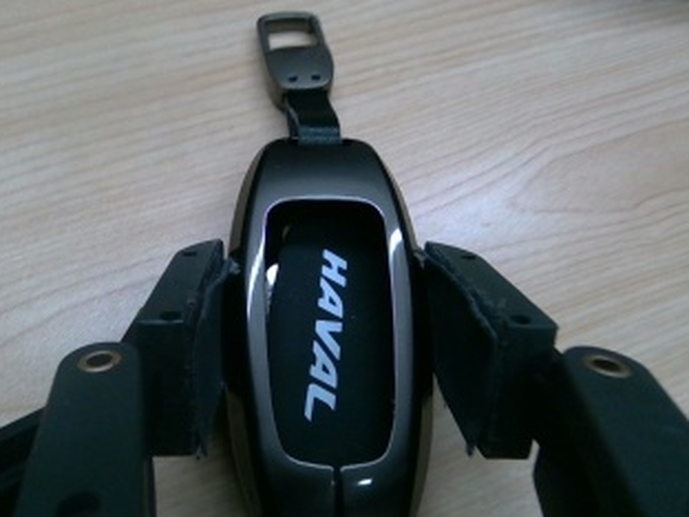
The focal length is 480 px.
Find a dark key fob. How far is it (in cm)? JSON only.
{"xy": [327, 352], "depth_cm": 8.3}
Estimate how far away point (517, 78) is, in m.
0.158
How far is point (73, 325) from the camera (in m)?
0.112
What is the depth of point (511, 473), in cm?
10.2
